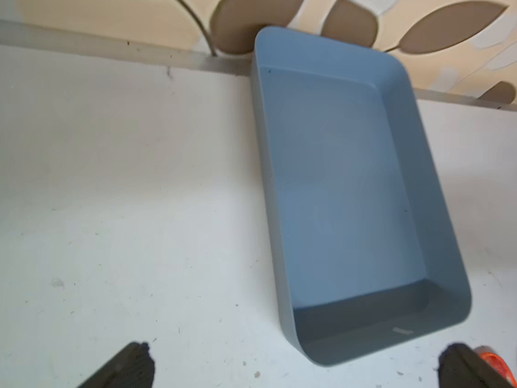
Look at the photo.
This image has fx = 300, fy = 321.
Operator: Tell me how much farther the gripper must advance to line up with the blue-grey storage box at column 370, row 271. [metres] Answer in JSON.
Robot: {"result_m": 0.163}
Operator: Give the horizontal offset in the image from the fingertips to the blue-grey storage box at column 370, row 271. [metres] Answer in JSON. Use signs: + is right.
Robot: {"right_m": 0.070}
